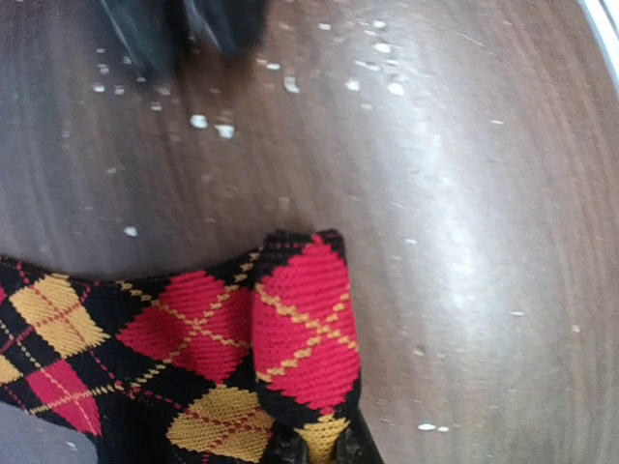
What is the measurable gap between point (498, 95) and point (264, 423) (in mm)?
133

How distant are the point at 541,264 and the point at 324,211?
7.7 cm

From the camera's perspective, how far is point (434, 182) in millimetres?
93

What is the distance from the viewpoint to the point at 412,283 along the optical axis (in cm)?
9.6

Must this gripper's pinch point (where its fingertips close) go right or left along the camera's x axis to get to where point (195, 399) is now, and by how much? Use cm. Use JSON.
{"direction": "left", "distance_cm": 4.1}

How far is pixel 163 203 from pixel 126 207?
1.5 cm

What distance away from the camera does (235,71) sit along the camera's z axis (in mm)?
90

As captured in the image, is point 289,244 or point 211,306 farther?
point 211,306

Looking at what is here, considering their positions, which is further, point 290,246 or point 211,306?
point 211,306

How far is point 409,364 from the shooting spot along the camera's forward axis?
98 mm

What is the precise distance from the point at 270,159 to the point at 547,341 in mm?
118

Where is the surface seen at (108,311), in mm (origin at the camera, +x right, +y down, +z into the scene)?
(-69, 23, 92)

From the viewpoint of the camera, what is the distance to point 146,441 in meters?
0.097

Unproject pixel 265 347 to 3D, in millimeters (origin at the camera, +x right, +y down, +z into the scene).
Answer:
(-11, 22, 66)

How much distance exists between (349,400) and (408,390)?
38mm

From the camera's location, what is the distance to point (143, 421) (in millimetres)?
96

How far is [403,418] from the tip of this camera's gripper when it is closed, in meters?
0.031

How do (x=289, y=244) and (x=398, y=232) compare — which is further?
(x=398, y=232)

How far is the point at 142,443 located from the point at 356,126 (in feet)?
0.451

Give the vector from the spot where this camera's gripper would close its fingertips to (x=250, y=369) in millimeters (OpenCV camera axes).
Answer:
(-22, -14, -1)

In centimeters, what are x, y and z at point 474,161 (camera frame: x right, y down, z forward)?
(4.9, -2.5, 9.2)

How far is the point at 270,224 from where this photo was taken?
94 mm

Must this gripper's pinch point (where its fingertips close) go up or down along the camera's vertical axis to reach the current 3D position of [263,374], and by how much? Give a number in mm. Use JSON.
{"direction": "up", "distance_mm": 24}

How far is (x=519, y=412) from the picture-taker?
100mm

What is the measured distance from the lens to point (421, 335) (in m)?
0.097
